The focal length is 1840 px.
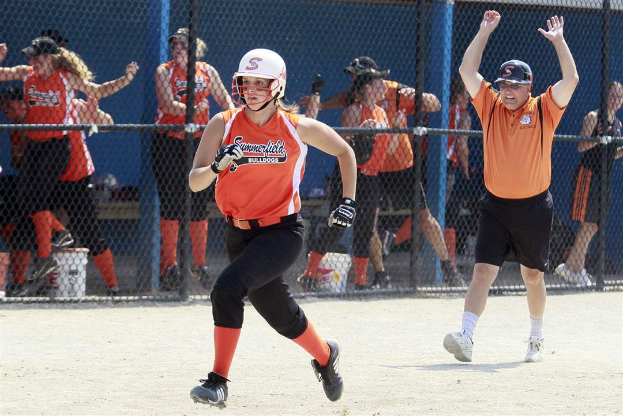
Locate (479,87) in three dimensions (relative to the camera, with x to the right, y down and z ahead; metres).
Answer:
(1.15, -0.82, 12.59)

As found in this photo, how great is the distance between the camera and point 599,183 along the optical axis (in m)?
20.3

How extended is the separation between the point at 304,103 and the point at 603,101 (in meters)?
3.63

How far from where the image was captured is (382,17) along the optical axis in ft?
80.7

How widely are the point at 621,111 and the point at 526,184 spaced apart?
1332 cm

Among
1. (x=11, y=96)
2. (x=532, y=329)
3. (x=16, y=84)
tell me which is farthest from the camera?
(x=16, y=84)

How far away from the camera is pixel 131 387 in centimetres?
1065

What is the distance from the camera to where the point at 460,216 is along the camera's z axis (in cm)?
2242

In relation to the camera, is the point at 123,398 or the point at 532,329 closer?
the point at 123,398

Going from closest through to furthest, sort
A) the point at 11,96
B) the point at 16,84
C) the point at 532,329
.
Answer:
1. the point at 532,329
2. the point at 11,96
3. the point at 16,84

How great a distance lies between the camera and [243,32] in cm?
2383

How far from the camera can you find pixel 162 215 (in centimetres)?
1780

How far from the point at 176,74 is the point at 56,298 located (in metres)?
2.54

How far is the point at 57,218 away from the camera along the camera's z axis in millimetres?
17703

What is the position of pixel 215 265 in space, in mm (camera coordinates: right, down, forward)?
(-1245, 744, 23797)

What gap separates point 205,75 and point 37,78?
1.84 m

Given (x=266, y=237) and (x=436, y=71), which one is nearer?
(x=266, y=237)

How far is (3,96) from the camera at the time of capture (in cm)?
1778

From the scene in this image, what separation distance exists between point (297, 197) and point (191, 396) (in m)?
1.64

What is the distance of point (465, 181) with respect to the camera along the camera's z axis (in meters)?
23.6

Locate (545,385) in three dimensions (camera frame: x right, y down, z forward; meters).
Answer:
(1.40, 1.06, 10.97)

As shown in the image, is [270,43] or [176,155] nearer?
[176,155]

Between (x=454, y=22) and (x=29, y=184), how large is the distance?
8.46 meters
